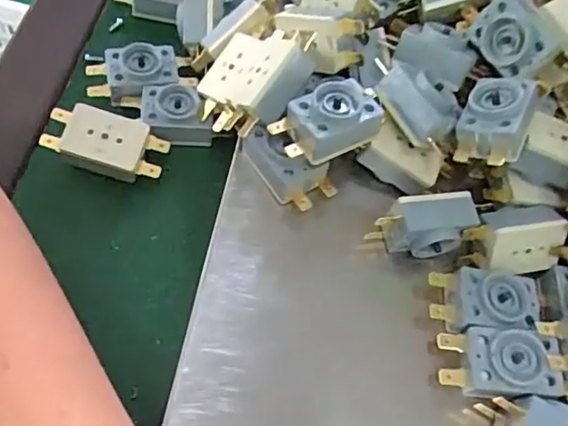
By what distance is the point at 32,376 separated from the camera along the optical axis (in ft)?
0.544

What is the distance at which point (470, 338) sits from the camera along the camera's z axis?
0.769 ft

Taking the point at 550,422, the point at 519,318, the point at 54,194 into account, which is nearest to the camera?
the point at 550,422

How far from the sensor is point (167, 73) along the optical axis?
11.39 inches

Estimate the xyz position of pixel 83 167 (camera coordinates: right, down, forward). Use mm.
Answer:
(-98, -22, 266)

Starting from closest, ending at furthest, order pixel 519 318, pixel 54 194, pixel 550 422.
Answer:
pixel 550 422
pixel 519 318
pixel 54 194

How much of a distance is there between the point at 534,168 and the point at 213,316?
0.165m

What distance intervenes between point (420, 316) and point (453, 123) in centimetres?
9.1

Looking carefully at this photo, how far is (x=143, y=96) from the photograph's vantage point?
282 millimetres

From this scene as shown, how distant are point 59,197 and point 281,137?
116 millimetres

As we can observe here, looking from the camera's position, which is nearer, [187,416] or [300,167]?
[187,416]

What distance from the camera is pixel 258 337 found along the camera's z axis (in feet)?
0.760

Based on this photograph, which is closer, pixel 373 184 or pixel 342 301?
pixel 342 301

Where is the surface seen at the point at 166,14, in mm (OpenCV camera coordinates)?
(-69, -117, 320)

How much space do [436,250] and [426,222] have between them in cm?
1.7

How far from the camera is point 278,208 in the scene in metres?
0.262

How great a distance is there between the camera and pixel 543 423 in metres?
0.210

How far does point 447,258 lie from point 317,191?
0.071 meters

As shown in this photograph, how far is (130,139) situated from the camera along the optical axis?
0.857 ft

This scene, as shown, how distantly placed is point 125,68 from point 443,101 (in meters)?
0.163

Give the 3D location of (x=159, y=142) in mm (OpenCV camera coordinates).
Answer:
(-62, -35, 270)

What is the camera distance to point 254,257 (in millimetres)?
247
